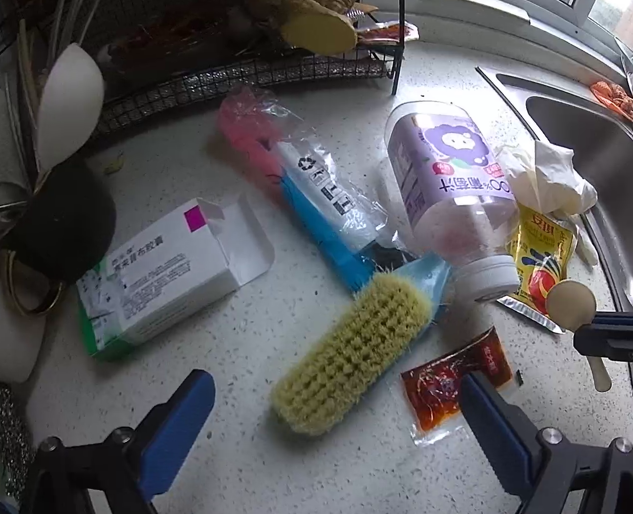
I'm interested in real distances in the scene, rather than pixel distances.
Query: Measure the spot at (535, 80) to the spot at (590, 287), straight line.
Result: 33.3 centimeters
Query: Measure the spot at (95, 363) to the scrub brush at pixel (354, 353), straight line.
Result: 17.3 centimeters
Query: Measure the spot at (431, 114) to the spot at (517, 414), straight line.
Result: 17.2 centimeters
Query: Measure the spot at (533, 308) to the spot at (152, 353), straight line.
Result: 24.5 centimeters
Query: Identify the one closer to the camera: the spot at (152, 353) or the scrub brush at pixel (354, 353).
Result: the scrub brush at pixel (354, 353)
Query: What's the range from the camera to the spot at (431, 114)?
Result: 16.6 centimeters
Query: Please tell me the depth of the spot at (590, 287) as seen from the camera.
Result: 16.6 centimeters
